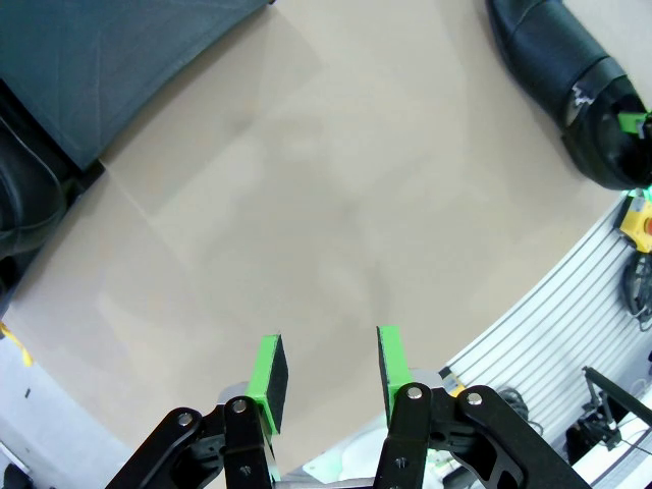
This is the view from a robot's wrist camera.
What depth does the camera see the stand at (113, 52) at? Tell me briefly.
About 222 mm from the camera.
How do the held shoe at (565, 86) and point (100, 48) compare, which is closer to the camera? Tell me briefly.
point (100, 48)
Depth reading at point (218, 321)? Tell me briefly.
It's about 362 mm away.
